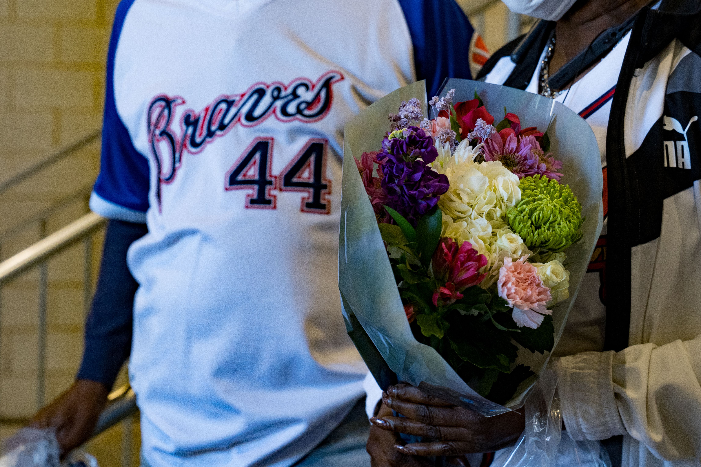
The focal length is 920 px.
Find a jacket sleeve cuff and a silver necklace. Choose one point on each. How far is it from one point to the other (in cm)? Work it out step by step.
Jacket sleeve cuff: at (589, 396), depth ≈ 104.7 cm
Silver necklace: at (547, 71), depth ≈ 127.7 cm
Gap across the image ≈ 40.9 cm
Depth gap = 127.7 − 104.7 = 23.0 cm
Straight-line distance = √(gap across the image² + depth gap²) = √(40.9² + 23.0²) = 46.9 cm
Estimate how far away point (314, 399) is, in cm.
135.5
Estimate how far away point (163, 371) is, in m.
1.442
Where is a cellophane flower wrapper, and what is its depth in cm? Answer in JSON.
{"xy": [375, 267], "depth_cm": 93.3}
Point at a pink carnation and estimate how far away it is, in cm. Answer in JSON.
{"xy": [523, 292], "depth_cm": 90.2}
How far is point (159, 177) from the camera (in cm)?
152.2
